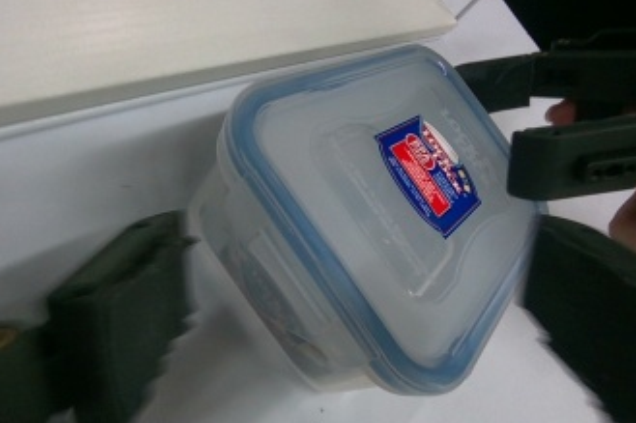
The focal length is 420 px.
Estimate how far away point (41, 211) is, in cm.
11.5
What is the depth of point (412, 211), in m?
0.121
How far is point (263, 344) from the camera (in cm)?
13.4
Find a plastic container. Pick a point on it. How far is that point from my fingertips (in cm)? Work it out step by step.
Where the fingertips would meet: pixel (352, 250), depth ≈ 11.4 cm
Plastic container: pixel (360, 225), depth ≈ 10.8 cm
Ahead = object depth − fingertip depth = 10.8 − 11.4 = -0.6 cm
Right of the fingertips ≈ 0.2 cm
Down from the fingertips ≈ -0.7 cm
Total distance = √(ahead² + right² + down²) = √((-0.6)² + 0.2² + (-0.7)²) = 0.9 cm
